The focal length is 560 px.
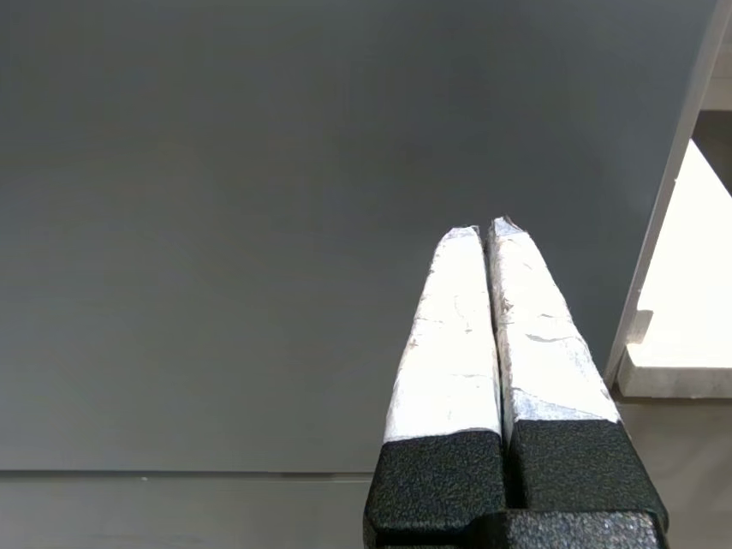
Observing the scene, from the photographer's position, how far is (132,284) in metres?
0.312

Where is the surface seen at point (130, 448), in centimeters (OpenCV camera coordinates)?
(-16.7, 12.5, 42.0)

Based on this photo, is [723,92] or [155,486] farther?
[723,92]

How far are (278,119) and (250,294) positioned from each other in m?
0.106

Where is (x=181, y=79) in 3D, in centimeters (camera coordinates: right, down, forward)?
(-7.3, -7.9, 23.3)

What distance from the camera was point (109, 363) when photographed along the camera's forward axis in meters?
0.357

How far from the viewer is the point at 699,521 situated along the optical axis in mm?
542

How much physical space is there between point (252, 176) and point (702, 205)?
512 millimetres

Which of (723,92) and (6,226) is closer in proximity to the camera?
(6,226)

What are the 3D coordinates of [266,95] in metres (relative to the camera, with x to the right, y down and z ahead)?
(-0.040, -0.073, 0.233)

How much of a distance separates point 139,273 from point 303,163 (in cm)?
11.6

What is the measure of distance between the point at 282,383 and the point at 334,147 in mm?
172

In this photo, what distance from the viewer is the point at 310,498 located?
446mm

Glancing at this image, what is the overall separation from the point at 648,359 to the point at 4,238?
1.402 feet

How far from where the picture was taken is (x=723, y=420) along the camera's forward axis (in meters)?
0.464

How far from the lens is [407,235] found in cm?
27.3

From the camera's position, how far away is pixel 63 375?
36.9cm

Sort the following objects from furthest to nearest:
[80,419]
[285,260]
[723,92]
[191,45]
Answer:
1. [723,92]
2. [80,419]
3. [285,260]
4. [191,45]

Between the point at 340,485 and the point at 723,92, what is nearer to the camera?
the point at 340,485

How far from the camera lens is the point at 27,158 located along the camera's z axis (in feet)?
0.872

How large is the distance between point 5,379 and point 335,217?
0.252 metres

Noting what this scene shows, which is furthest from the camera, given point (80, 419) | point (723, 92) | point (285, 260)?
point (723, 92)

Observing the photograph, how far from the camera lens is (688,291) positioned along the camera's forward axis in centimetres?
46.6
